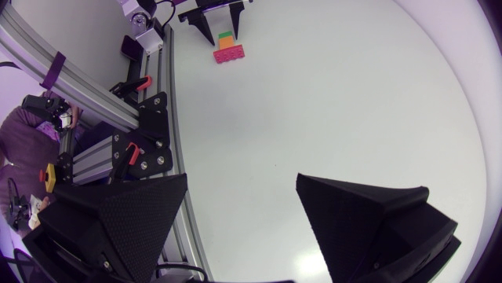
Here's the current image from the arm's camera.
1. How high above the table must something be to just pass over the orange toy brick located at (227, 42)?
Approx. 0.034 metres.
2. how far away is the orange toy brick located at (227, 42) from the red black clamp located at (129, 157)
Approx. 0.304 metres.
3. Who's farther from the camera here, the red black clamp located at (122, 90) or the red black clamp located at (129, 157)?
The red black clamp located at (122, 90).
